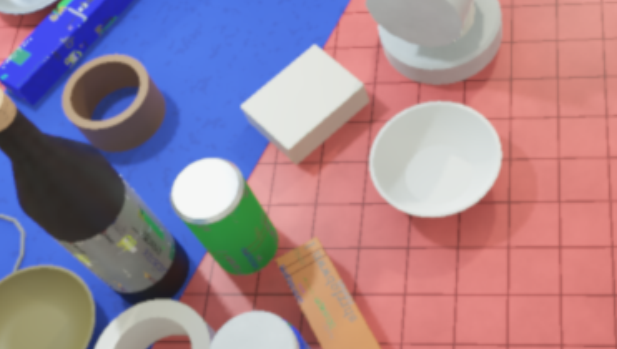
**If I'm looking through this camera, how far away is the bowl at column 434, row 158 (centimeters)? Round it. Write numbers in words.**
ninety-one centimetres

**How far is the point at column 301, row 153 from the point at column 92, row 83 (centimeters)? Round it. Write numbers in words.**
twenty-five centimetres

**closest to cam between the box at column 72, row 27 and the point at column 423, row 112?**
the point at column 423, row 112

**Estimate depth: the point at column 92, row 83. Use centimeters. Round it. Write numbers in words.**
one hundred three centimetres

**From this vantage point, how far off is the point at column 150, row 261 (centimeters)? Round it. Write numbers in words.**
eighty-five centimetres

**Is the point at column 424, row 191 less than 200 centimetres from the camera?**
yep

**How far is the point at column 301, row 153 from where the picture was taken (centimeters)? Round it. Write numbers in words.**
ninety-four centimetres

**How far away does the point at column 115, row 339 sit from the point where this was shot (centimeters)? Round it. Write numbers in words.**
eighty-four centimetres

